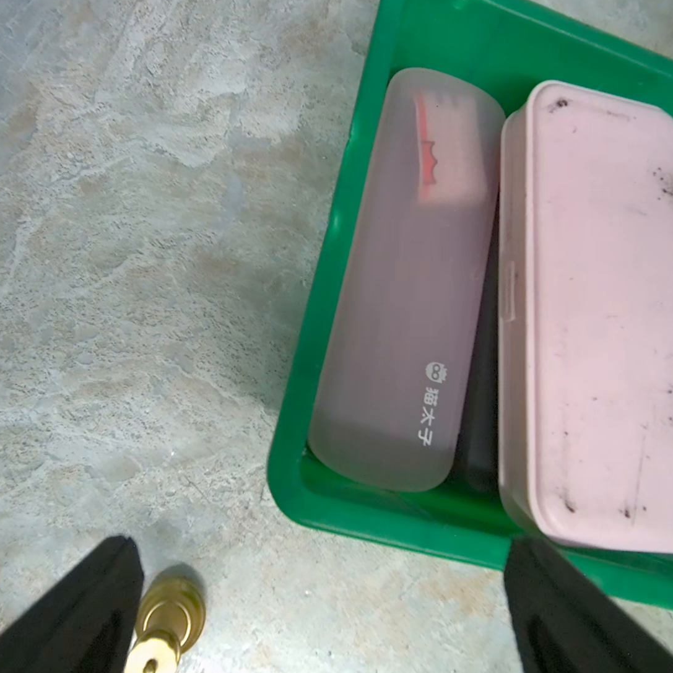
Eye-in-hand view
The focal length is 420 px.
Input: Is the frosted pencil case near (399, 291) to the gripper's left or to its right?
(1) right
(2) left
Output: 1
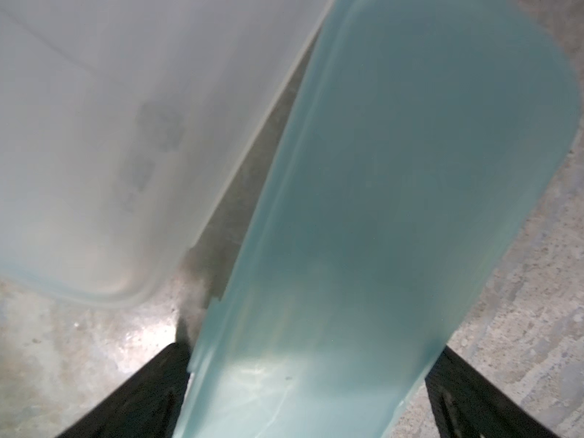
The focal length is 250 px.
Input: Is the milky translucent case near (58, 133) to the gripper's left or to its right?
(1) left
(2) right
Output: 1
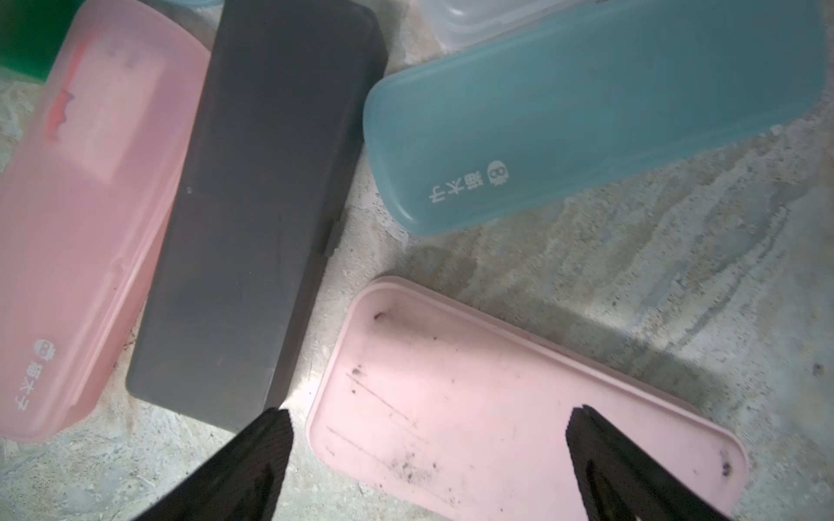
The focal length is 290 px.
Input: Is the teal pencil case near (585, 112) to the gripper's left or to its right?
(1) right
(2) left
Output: 1
